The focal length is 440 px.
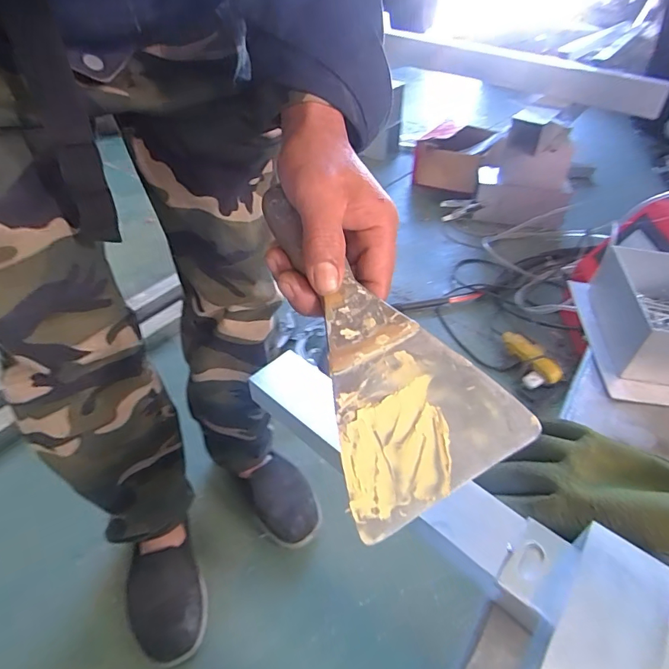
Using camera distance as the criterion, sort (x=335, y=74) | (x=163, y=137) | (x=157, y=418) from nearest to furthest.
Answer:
(x=335, y=74)
(x=163, y=137)
(x=157, y=418)

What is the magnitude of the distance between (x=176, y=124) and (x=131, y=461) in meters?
0.43

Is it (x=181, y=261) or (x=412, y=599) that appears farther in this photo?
(x=412, y=599)

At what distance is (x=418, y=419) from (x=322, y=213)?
5.14 inches

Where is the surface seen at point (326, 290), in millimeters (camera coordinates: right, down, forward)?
(-3, -27, 262)

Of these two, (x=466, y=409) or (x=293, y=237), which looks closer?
(x=466, y=409)

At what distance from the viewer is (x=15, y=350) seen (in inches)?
18.47

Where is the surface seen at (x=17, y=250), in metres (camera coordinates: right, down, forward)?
(-0.283, -0.077, 0.433)

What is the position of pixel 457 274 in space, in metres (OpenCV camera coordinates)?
(0.388, -0.189, 1.327)

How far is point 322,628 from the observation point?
0.66m

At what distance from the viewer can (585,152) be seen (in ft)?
6.18

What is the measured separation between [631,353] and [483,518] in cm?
24.7

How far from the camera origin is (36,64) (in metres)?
0.34

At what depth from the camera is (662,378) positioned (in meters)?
0.43

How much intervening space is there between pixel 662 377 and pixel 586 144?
192.7 cm

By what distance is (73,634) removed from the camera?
2.267ft

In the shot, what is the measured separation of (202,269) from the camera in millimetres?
523

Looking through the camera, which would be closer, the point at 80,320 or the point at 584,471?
the point at 584,471

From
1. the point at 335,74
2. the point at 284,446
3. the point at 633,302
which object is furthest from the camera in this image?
the point at 284,446

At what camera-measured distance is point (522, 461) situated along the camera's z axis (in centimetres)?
34.2

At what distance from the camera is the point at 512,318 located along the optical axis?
3.816ft

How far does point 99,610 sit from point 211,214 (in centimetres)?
62.8

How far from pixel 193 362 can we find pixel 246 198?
0.26 m
